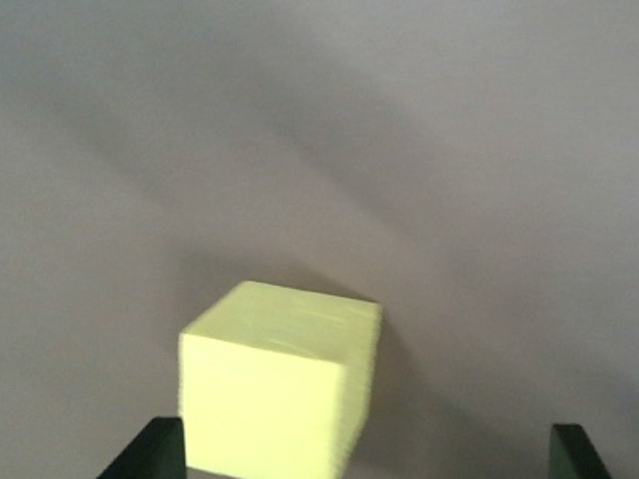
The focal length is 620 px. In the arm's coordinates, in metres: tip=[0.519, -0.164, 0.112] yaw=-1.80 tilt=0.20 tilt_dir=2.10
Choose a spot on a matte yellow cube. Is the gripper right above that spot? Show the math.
Matte yellow cube: pixel (277, 361)
Going straight down, the gripper lands at: (422, 301)
Offset right in the image ≈ -0.047 m
Offset up in the image ≈ -0.003 m
Image right, in the arm's axes = (cos(yaw), sin(yaw)) = (cos(-1.80), sin(-1.80)) = (-0.227, -0.974)
Image up, in the arm's axes = (-sin(yaw), cos(yaw)) = (0.974, -0.227)
Move = offset right × image right + offset up × image up = -0.047 × (-0.227, -0.974) + (-0.003) × (0.974, -0.227) = (0.008, 0.046) m
Goal = tip + move = (0.519, -0.164) + (0.008, 0.046) = (0.527, -0.118) m
Distance to move = √(0.008² + 0.046²) = 0.047 m
Lined up (within 0.02 m)? 0.047 ≥ 0.02, so no
